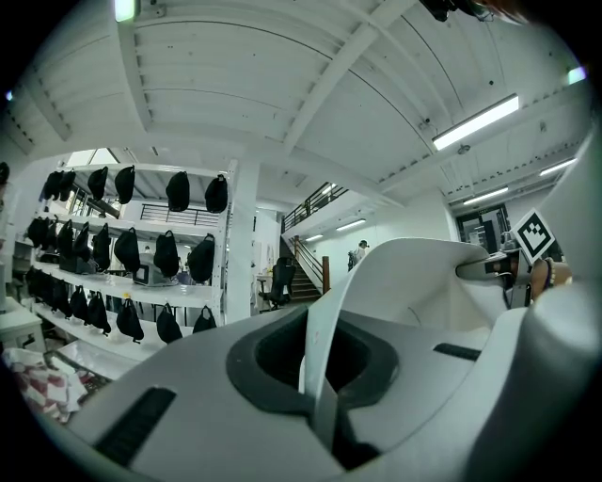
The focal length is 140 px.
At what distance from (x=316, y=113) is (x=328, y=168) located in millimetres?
844

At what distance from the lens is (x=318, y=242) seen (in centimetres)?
620.3

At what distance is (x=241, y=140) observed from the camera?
4.757 feet

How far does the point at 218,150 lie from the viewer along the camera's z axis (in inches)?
56.50

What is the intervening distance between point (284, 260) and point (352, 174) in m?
1.90

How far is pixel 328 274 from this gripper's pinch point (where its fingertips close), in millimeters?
4035

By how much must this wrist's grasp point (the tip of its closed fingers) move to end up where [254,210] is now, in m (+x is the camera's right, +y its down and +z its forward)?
(-0.519, -0.348, 1.313)

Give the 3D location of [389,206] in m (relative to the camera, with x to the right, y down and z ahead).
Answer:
(2.406, -0.893, 3.563)

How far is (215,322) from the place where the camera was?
0.68m

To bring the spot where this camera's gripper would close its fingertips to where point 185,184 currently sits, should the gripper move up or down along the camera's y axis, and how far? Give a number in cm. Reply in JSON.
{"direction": "up", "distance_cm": 39.1}

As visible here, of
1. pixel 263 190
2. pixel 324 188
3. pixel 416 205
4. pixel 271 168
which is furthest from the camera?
pixel 263 190

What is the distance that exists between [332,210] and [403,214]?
74.63 inches

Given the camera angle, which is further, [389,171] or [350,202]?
[350,202]

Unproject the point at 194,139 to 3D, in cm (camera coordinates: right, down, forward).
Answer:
(-126.0, -114.2, 120.1)

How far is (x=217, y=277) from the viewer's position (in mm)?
761

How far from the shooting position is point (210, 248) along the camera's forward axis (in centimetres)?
72.3

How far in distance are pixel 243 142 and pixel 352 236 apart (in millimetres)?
4135

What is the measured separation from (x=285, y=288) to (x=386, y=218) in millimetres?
3246

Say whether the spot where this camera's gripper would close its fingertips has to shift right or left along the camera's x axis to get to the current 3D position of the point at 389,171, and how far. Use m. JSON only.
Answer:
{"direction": "right", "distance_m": 1.567}

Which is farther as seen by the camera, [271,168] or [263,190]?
[263,190]

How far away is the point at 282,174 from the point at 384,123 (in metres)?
5.62

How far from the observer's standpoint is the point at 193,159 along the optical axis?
9.158 ft

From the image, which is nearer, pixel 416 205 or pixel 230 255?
pixel 230 255

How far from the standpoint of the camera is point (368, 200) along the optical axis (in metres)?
2.95

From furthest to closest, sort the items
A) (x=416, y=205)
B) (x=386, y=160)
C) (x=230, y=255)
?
(x=416, y=205), (x=386, y=160), (x=230, y=255)

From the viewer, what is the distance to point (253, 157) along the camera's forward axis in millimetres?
1503

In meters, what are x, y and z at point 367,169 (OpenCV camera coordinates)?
(1.119, -1.207, 2.233)
